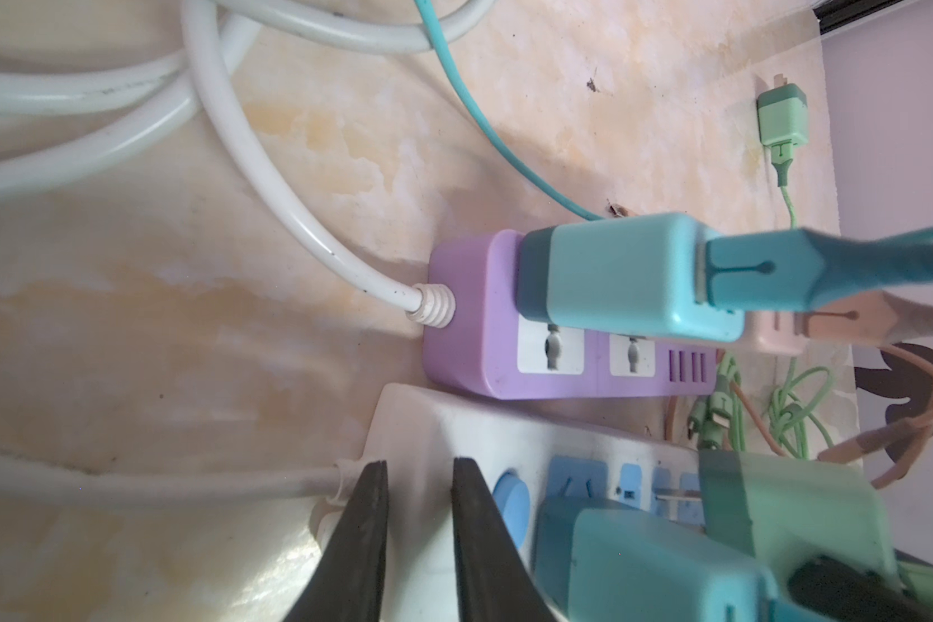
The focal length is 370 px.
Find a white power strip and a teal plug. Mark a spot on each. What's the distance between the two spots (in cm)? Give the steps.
White power strip: pixel (429, 427), depth ≈ 9.8 cm
Teal plug: pixel (794, 269), depth ≈ 7.0 cm
Offset in the image plane ≈ 7.7 cm
Depth offset = 9.8 − 7.0 = 2.8 cm
Distance = √(offset in the image plane² + depth offset²) = √(7.7² + 2.8²) = 8.2 cm
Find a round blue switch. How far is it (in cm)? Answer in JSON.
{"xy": [510, 490], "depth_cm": 10.6}
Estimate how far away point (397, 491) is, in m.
0.100
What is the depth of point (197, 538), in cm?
9.3
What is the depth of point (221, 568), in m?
0.095
